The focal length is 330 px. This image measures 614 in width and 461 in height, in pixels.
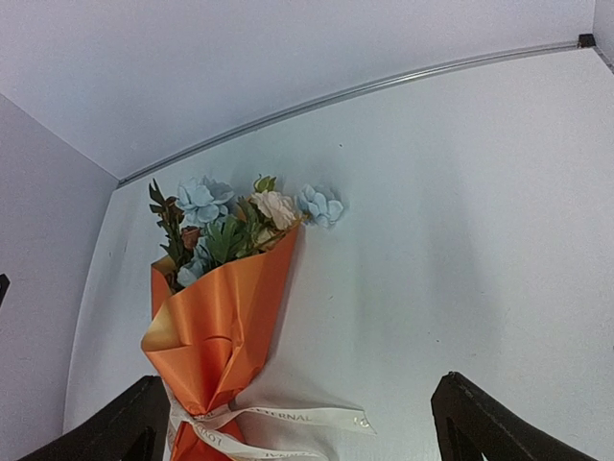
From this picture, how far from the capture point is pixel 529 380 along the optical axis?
0.25 meters

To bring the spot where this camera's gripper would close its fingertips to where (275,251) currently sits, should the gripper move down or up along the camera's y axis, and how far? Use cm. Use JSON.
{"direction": "up", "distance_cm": 2.9}

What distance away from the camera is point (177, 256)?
429 mm

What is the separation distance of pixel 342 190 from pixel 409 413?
0.29m

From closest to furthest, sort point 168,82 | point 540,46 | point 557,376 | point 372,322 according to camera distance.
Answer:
point 557,376, point 372,322, point 540,46, point 168,82

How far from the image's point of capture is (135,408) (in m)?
0.07

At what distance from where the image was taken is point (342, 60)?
49.7cm

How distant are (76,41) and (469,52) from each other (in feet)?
2.26

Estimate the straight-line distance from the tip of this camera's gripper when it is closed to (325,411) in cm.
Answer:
27.6

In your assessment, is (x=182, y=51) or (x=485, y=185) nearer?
(x=485, y=185)

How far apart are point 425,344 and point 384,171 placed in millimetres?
230

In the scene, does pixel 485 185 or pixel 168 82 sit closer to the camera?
pixel 485 185

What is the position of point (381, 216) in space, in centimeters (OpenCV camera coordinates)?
(10.1, -1.8, 40.3)

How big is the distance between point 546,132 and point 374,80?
301 millimetres

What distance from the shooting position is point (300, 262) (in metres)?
0.43

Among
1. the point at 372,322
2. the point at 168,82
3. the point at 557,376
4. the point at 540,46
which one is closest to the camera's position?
the point at 557,376

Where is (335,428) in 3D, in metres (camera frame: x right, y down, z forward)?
(0.038, 0.213, 0.313)

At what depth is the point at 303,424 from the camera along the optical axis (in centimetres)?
33.0

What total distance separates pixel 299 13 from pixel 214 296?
0.41 m

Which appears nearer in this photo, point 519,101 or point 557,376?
point 557,376

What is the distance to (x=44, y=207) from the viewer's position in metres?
0.62

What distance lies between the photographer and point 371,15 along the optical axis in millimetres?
418

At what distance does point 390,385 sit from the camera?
0.31 m

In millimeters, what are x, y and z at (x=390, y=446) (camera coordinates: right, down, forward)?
(92, 219, 280)

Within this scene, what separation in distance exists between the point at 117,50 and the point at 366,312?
582mm

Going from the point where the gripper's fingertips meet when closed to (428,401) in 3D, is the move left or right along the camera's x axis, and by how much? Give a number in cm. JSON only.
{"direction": "right", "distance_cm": 12.6}

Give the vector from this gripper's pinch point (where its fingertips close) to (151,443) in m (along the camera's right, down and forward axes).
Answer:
(-0.046, 0.011, -0.017)
